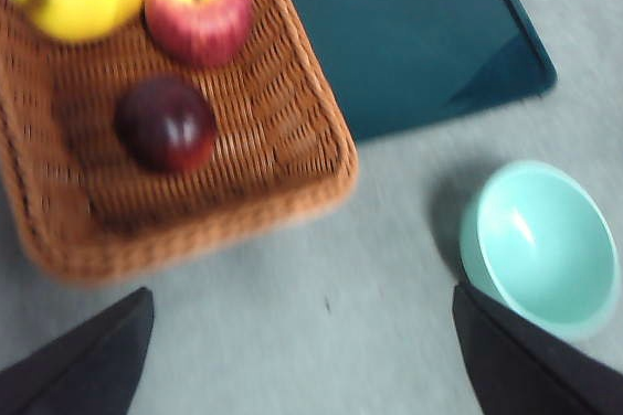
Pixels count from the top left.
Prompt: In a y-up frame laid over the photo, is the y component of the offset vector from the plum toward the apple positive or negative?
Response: Positive.

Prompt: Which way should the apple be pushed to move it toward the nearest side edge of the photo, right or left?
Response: Left.

